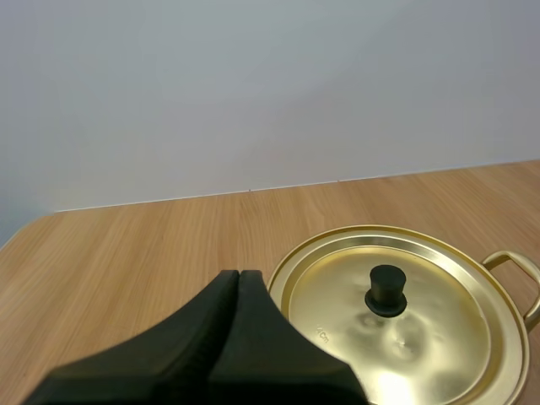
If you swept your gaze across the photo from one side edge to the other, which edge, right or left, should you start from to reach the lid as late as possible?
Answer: left
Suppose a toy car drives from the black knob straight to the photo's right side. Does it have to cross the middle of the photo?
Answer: no
